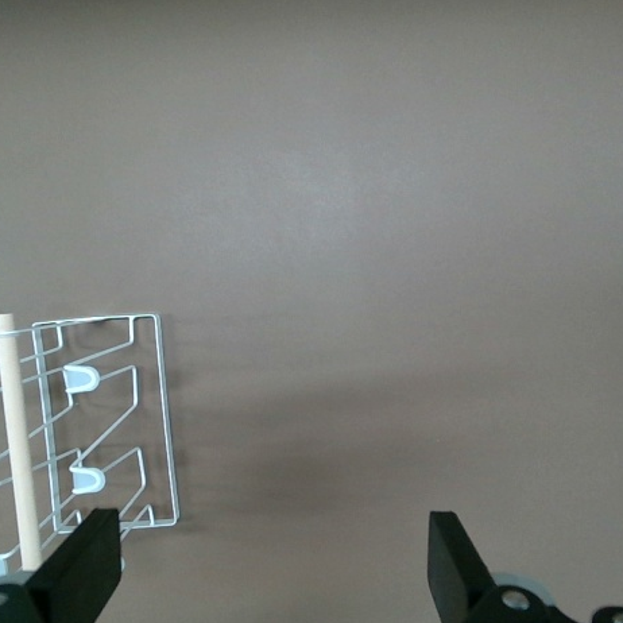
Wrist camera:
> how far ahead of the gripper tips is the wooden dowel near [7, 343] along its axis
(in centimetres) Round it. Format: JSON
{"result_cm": 20}
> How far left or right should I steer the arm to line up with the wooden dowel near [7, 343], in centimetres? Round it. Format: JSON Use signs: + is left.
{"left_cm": 20}
